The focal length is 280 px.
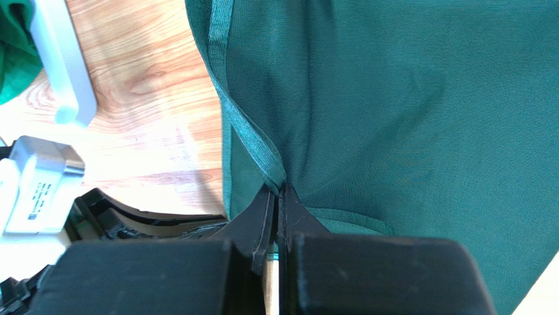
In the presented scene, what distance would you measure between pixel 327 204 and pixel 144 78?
19.2 cm

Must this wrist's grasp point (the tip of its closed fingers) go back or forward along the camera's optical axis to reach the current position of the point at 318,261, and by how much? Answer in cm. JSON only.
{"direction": "back", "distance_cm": 11.7}

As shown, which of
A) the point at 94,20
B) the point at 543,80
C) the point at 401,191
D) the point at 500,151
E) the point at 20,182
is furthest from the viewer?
the point at 94,20

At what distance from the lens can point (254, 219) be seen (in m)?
0.093

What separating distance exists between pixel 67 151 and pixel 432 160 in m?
0.225

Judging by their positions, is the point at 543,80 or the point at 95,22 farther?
the point at 95,22

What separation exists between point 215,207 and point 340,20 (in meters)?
0.201

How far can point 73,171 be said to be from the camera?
0.143m

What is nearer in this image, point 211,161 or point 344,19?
point 344,19

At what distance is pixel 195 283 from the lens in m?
0.031

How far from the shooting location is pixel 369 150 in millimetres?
204

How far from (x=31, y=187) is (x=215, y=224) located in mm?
148

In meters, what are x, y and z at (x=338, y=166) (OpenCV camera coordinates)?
(0.047, 0.008, 0.214)

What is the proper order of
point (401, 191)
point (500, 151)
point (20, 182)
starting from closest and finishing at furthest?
point (20, 182) → point (500, 151) → point (401, 191)

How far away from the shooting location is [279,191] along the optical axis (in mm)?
128

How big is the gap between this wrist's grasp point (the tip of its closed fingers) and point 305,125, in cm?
7.0

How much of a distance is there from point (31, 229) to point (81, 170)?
36mm

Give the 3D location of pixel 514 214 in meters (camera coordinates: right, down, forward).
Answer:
(0.160, 0.040, 0.189)

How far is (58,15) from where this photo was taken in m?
0.237

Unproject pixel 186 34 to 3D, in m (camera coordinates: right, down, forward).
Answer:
(-0.069, -0.093, 0.217)

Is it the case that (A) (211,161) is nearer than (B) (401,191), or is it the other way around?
(B) (401,191)

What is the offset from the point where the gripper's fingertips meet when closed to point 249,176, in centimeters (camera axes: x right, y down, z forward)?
(-2.3, 0.1, 10.3)

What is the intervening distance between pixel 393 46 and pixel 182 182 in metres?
0.223

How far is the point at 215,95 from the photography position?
230 mm

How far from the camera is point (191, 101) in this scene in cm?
24.0

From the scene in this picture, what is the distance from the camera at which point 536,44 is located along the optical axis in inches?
5.89

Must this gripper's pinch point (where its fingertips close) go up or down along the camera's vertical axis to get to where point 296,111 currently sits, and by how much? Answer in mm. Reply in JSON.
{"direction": "up", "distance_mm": 49}
